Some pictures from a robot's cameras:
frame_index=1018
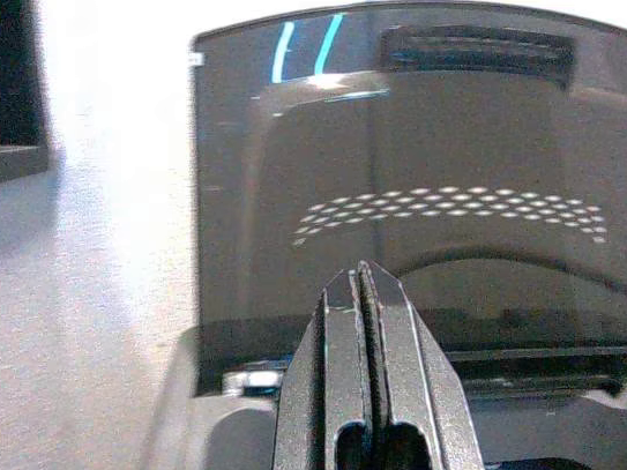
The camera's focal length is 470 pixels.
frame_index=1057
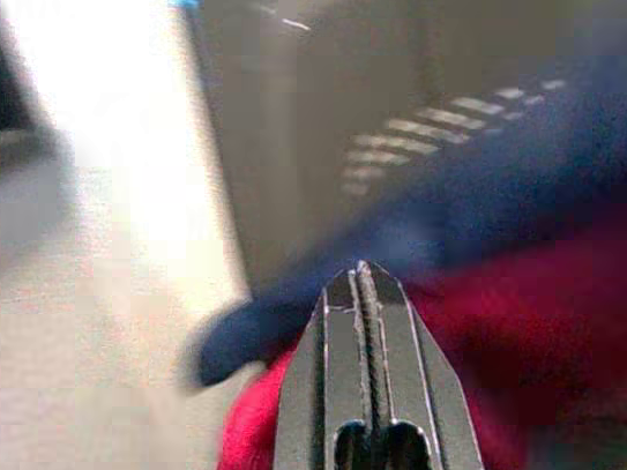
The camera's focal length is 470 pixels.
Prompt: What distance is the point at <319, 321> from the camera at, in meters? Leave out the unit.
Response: 0.088

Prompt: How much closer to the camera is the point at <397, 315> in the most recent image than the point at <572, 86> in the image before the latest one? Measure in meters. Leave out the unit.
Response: 0.299

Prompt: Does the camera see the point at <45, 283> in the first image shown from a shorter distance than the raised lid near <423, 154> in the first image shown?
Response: no

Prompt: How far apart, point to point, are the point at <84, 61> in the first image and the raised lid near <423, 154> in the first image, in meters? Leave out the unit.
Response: 0.347

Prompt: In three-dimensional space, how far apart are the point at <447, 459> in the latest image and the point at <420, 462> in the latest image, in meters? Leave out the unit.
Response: 0.005

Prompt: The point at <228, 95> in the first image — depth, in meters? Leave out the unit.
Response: 0.341

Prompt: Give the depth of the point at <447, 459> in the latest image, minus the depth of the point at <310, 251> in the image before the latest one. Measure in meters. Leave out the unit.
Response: -0.305

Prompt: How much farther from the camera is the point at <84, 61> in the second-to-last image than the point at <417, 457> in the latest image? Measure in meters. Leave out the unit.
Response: 0.392

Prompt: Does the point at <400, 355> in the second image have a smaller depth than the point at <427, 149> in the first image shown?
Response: yes

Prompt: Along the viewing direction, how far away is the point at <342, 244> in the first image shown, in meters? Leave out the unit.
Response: 0.375

